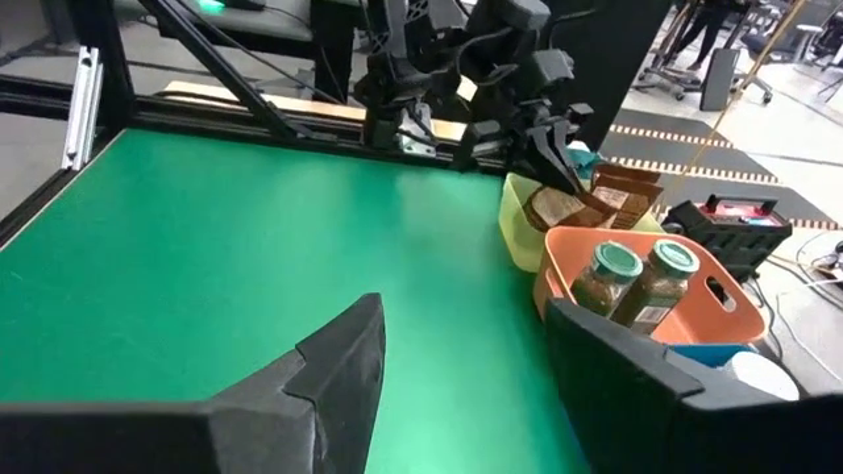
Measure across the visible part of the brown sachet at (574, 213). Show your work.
Physical size ~ 10.6 cm
Edge pixels: (525, 205), (610, 220)
Apparent size = sqrt((610 - 525)**2 + (220 - 205)**2) = 86 px
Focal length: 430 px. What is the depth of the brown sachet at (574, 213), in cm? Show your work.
Depth = focal length * physical size / apparent size = 430 * 10.6 / 86 = 53.0 cm
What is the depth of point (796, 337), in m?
1.855
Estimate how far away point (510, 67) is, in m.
0.445
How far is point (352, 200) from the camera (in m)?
0.565
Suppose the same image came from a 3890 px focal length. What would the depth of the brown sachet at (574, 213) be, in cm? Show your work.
Depth = focal length * physical size / apparent size = 3890 * 10.6 / 86 = 479.5 cm
